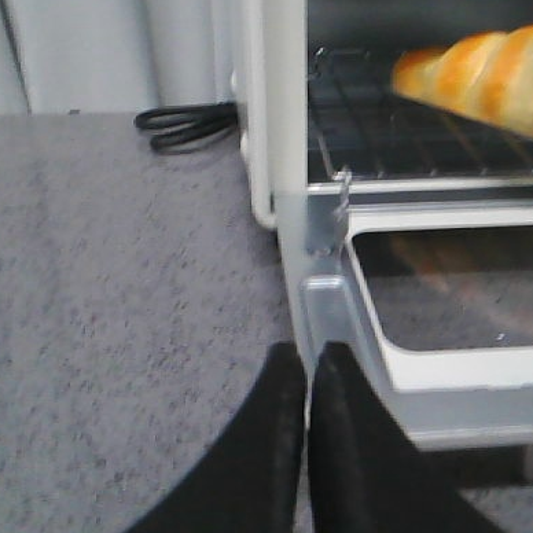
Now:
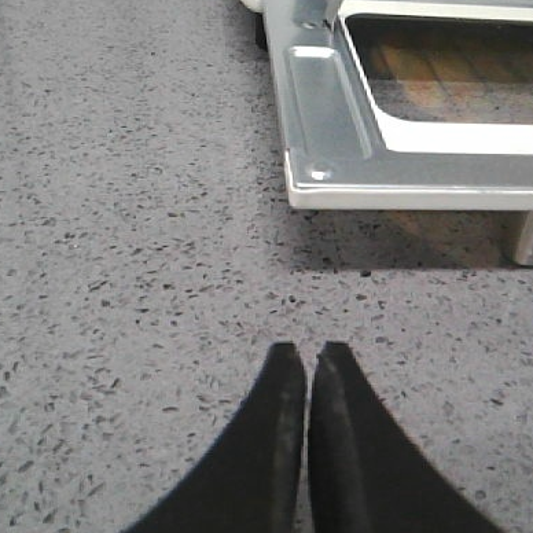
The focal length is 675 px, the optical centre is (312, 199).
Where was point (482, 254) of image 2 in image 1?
[494, 470]
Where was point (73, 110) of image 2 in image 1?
[117, 336]
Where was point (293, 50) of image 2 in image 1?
[306, 282]
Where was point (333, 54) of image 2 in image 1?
[341, 282]
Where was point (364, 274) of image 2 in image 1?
hidden
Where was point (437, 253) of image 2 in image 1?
[452, 473]
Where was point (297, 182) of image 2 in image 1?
hidden
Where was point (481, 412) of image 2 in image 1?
out of view
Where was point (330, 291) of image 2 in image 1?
hidden
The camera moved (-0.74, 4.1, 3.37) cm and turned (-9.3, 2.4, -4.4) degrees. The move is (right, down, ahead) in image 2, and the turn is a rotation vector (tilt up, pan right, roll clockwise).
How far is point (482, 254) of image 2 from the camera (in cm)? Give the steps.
In image 1: (494, 470)
Lens distortion: small
Without the rotation = (494, 470) rotated by (9.3, -2.4, 4.4) degrees = (440, 359)
Parallax in y = 359 - 254 = 105 px
Pixels from centre = 359 - 199 = 160 px
Depth = (focal length * move down - pixels from centre * move ahead) / parallax = (675 * 4.1 - 160 * 3.37) / 105 = (2767.5 - 539.2) / 105 = 2228.3 / 105 = 21.2 cm
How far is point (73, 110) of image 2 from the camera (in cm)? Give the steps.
In image 1: (117, 336)
Lens distortion: small
Without the rotation = (117, 336) rotated by (9.3, -2.4, 4.4) degrees = (84, 209)
Parallax in y = 209 - 110 = 99 px
Pixels from centre = 209 - 199 = 10 px
Depth = (focal length * move down - pixels from centre * move ahead) / parallax = (675 * 4.1 - 10 * 3.37) / 99 = (2767.5 - 33.7) / 99 = 2733.8 / 99 = 27.6 cm
